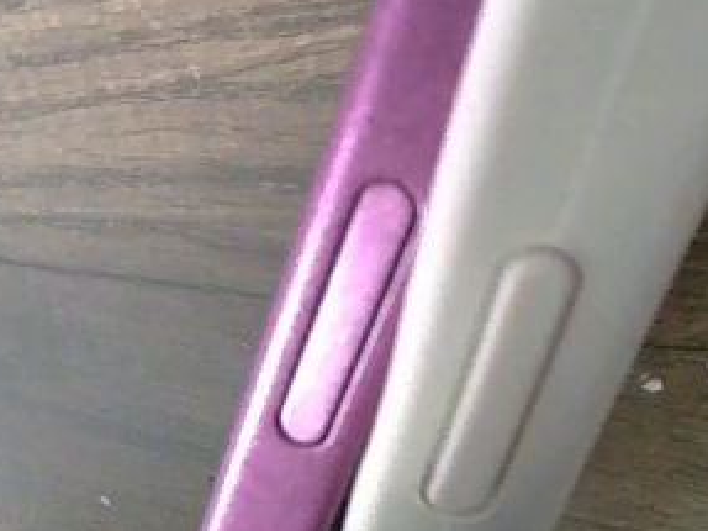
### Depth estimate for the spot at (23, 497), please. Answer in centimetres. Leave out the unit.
28.6

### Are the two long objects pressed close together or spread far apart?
They are close together, side by side, with the pale one overlapping the edge of the purple one in view.

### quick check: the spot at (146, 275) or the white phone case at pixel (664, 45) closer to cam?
white phone case at pixel (664, 45)

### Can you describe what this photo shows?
It is a close-up of two long, smooth objects side by side, one shiny purple and one pale off-white, which look like the edges of phones or phone cases. Each has a long, rounded button shape on its side. They are in front of a wood-grain surface with a few small white specks on it.

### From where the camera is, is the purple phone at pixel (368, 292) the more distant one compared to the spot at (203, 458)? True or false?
false

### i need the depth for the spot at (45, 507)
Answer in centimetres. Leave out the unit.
27.8

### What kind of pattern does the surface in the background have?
It has a brown and grey wood-grain pattern with dark streaks.

